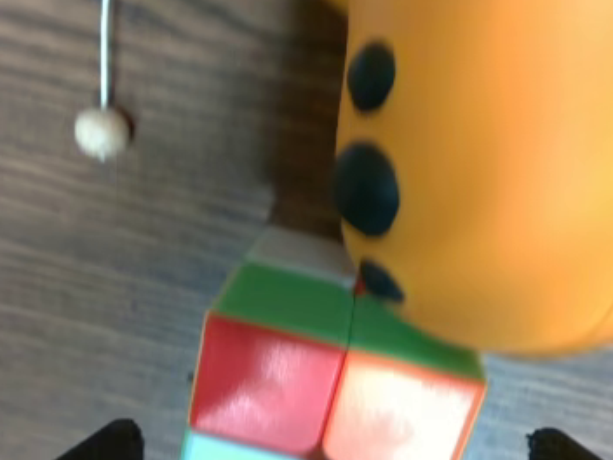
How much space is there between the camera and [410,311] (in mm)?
83

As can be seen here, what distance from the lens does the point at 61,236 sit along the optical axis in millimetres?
151

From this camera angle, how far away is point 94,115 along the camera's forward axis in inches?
5.15

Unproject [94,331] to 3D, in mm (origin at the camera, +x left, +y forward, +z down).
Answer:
(58, 159, 28)

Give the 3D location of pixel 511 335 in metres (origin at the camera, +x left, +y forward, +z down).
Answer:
(-0.029, 0.078, 0.015)

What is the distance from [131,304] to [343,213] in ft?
0.302

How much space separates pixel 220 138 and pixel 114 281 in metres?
0.049

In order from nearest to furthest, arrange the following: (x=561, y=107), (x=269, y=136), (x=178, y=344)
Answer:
1. (x=561, y=107)
2. (x=269, y=136)
3. (x=178, y=344)

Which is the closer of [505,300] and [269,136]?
[505,300]

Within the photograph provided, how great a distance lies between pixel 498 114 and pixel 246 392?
0.196ft

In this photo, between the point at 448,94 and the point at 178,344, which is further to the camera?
the point at 178,344

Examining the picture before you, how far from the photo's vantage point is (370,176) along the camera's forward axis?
0.076 meters

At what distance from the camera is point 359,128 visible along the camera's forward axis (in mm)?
78

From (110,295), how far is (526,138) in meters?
0.121

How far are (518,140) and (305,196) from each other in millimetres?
76

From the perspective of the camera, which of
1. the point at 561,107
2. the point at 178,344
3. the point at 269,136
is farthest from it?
the point at 178,344

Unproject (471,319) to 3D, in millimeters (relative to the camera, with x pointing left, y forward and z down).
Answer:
(-23, 78, 13)

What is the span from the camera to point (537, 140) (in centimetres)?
6.6

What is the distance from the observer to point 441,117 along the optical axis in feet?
0.229

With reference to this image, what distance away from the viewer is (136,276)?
152 mm

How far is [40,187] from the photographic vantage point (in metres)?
0.148

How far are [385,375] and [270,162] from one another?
0.212ft

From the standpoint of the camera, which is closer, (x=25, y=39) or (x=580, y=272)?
(x=580, y=272)
